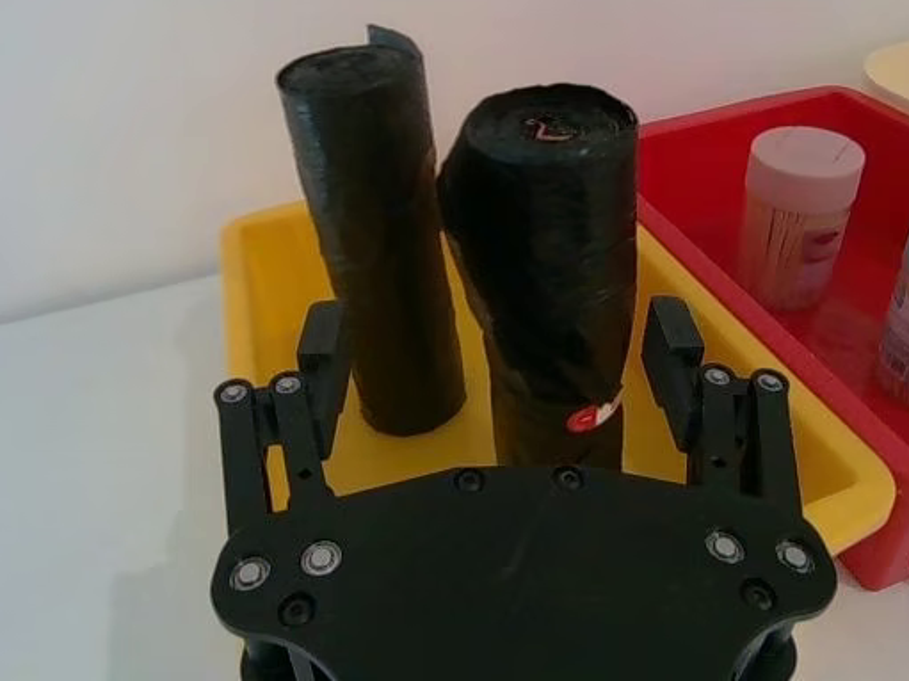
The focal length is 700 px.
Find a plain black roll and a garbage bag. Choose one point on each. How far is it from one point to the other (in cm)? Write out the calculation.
Plain black roll: at (369, 237), depth: about 25.4 cm
Garbage bag: at (545, 272), depth: about 18.9 cm
Offset in the image plane: about 6.0 cm
Depth offset = 25.4 - 18.9 = 6.5 cm
Total distance = sqrt(offset in the image plane^2 + depth offset^2) = sqrt(6.0^2 + 6.5^2) = 8.8 cm
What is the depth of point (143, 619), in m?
0.258
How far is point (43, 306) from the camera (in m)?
0.408
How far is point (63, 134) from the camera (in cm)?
36.6
